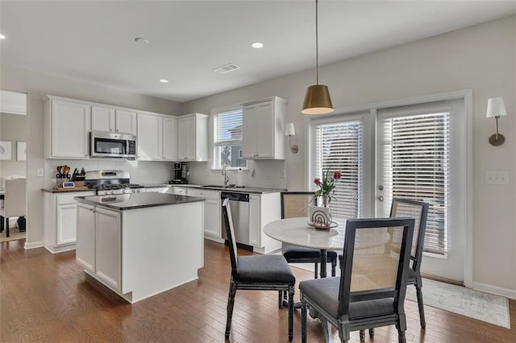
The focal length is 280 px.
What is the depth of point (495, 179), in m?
2.748
